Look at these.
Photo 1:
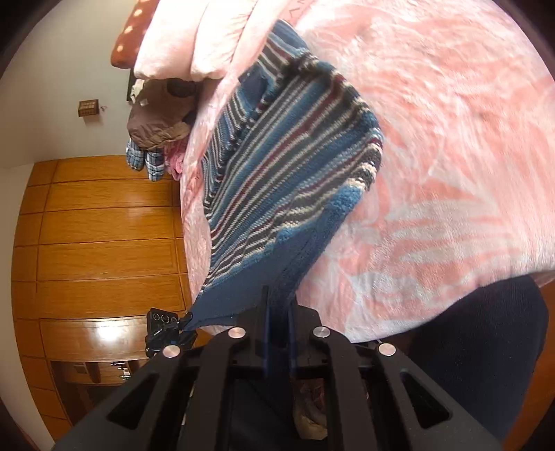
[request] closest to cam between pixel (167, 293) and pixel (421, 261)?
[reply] pixel (421, 261)
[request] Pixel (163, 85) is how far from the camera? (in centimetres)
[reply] 72.1
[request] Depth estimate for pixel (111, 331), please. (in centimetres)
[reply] 139.9
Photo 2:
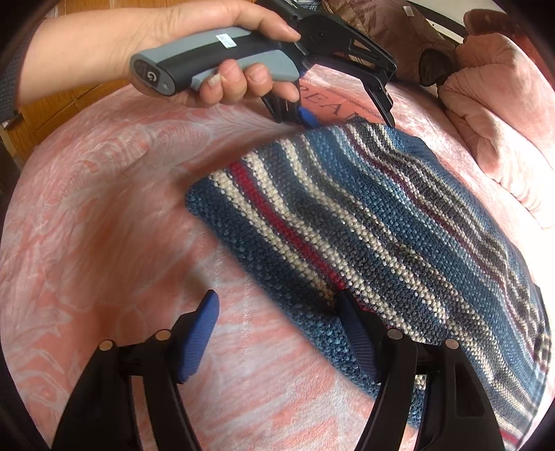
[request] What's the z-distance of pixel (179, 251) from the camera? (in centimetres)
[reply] 14.8
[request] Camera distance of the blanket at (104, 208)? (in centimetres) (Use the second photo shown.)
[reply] 16.2
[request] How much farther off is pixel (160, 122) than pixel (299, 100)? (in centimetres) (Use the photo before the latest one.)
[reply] 55.2
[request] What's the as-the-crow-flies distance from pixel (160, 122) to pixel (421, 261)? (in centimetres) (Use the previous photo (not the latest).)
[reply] 112.4
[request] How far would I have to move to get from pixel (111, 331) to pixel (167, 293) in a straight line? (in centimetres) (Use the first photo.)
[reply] 73.2
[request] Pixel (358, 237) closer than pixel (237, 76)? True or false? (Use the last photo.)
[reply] false
